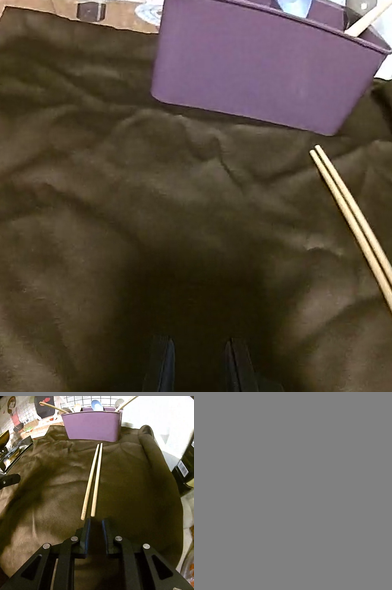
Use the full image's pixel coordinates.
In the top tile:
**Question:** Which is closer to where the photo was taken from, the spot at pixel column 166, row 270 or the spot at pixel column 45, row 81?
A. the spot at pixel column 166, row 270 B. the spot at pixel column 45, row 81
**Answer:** A

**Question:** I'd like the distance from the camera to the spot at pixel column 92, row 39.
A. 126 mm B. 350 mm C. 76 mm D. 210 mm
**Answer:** B

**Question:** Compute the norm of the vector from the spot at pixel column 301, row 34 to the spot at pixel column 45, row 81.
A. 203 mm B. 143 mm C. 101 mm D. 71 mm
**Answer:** A

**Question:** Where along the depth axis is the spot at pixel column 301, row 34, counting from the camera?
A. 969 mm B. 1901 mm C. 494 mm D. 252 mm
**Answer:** D

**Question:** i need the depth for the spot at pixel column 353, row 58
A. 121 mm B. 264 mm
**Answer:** B

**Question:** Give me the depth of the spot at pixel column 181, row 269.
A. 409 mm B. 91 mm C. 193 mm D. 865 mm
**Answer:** C

